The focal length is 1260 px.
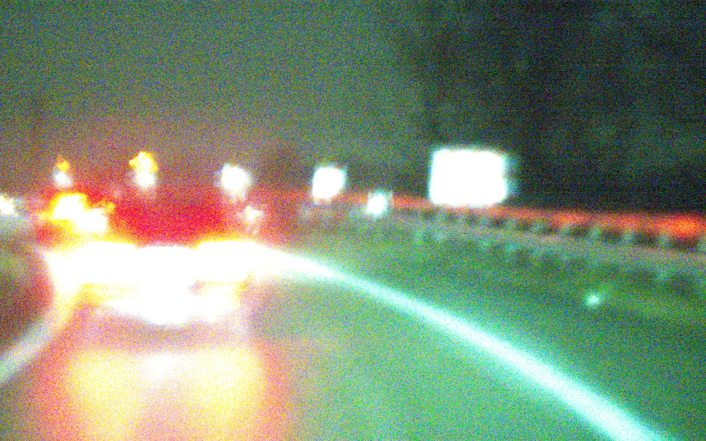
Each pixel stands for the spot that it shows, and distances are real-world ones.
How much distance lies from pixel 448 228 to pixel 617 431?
1992 cm

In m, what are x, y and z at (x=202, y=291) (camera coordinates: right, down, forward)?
(-1.46, 0.68, 12.21)

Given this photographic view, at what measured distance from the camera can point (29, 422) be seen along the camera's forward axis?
8558mm

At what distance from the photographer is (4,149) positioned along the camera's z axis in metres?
61.7

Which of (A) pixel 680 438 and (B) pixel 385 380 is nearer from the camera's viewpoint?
(A) pixel 680 438

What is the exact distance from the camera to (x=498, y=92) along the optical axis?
27.9 metres

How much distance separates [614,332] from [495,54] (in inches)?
586

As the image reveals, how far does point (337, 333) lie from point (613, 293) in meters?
5.02

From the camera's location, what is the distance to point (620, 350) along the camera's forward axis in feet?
39.6

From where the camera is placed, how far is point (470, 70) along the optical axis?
27.9 metres

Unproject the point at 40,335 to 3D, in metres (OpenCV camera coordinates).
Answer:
(-3.41, 1.25, 13.78)

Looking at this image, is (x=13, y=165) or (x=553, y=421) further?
(x=13, y=165)

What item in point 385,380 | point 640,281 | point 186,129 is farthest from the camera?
point 186,129

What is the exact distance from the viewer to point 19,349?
1246 cm

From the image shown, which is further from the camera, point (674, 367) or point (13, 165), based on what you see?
point (13, 165)

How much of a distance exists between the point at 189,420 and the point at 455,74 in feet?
66.6

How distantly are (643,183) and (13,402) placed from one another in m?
45.3

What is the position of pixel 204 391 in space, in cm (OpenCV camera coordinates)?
(-116, 133, 983)

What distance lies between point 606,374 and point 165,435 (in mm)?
4101

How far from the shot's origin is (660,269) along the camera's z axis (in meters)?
16.8

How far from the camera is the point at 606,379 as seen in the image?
10346 millimetres

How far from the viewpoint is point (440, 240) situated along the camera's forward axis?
28.1 metres

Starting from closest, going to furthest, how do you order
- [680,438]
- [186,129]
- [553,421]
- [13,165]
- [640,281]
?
1. [680,438]
2. [553,421]
3. [640,281]
4. [186,129]
5. [13,165]
